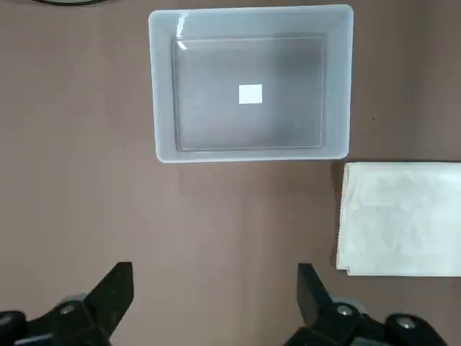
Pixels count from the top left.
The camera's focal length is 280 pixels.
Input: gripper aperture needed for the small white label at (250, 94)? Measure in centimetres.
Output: about 4.4 cm
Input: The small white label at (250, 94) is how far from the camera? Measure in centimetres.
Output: about 55.3 cm
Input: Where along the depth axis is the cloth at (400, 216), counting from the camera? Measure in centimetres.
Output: about 56.8 cm
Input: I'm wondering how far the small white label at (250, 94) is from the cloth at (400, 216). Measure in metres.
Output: about 0.395 m
